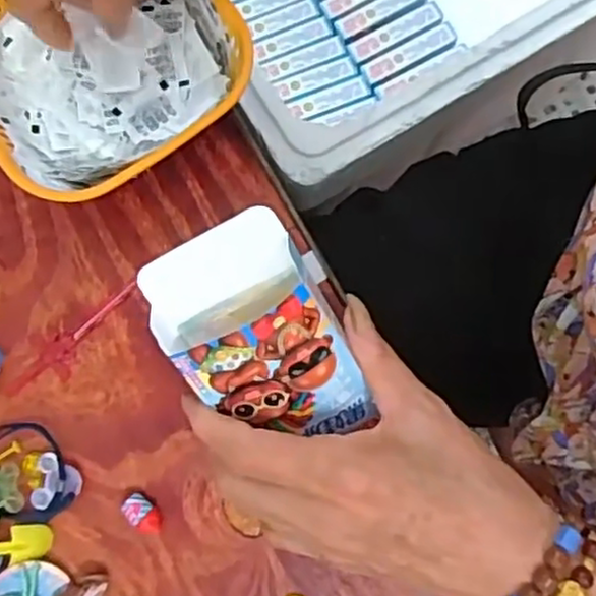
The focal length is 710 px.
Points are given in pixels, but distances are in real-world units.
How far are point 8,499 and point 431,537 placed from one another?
0.695 feet

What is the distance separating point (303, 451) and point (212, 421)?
42mm

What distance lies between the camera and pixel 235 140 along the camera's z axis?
39.1 centimetres

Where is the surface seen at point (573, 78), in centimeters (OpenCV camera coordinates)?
(28.4, -22.7, 72.3)

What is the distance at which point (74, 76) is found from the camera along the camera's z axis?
35.9 centimetres

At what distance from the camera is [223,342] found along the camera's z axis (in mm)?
283

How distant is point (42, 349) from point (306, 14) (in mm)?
407

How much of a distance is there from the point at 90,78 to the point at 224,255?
14.1 centimetres

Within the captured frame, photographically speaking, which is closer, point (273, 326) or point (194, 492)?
point (273, 326)

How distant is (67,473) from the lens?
0.361 meters

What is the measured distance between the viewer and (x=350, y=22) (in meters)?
0.624

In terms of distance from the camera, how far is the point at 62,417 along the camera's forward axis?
1.216 feet

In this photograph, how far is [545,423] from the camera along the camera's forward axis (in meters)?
0.412

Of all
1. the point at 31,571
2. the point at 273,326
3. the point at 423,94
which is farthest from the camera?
the point at 423,94

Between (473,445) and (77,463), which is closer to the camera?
(473,445)

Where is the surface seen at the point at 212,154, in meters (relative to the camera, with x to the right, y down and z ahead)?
(-0.048, -0.081, 0.389)

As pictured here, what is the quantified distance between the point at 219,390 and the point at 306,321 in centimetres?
4.8

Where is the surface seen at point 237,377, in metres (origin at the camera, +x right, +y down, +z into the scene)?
(-0.025, 0.033, 0.295)

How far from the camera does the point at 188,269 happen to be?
0.958ft

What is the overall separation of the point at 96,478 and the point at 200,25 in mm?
241

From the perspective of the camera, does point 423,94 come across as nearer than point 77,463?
No

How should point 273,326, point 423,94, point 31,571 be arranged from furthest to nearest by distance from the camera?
point 423,94
point 31,571
point 273,326

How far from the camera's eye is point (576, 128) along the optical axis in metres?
0.489
